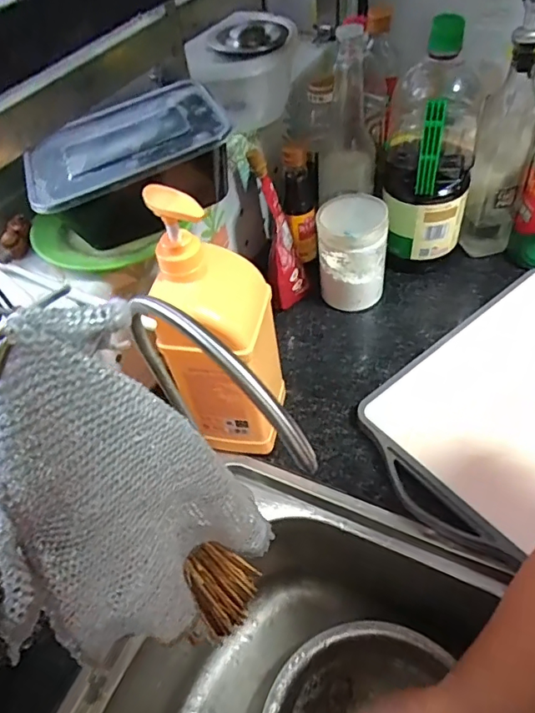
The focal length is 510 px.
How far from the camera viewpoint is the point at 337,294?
0.648m

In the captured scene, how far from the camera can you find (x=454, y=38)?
51.1cm

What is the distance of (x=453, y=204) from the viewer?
0.612 meters

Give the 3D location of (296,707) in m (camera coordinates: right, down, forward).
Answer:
(0.031, 0.366, 0.531)

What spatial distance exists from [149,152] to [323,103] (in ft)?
0.982

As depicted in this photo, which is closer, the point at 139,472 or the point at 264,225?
the point at 139,472

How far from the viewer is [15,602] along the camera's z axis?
0.483 feet

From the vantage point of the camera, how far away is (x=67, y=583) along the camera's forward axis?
0.549 ft

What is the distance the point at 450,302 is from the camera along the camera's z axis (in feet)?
2.153

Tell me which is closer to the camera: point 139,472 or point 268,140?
point 139,472

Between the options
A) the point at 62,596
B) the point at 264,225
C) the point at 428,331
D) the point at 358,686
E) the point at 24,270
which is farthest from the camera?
the point at 264,225

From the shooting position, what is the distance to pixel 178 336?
421mm

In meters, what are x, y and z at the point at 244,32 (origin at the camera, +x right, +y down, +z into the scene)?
(-0.023, -0.339, 0.523)

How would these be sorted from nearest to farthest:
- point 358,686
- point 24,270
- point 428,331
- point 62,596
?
point 62,596
point 24,270
point 358,686
point 428,331

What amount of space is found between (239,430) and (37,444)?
1.193 ft

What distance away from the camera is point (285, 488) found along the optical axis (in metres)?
0.515

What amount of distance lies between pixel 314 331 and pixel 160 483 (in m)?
0.473

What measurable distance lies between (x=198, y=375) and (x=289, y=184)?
31.7 cm

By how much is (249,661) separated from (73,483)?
536 mm

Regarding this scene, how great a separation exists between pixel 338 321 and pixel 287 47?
1.033ft

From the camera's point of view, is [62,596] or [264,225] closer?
[62,596]

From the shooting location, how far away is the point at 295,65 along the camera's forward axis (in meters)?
0.704

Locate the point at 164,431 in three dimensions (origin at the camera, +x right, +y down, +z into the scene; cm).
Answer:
(-3.6, 2.6, 17.7)
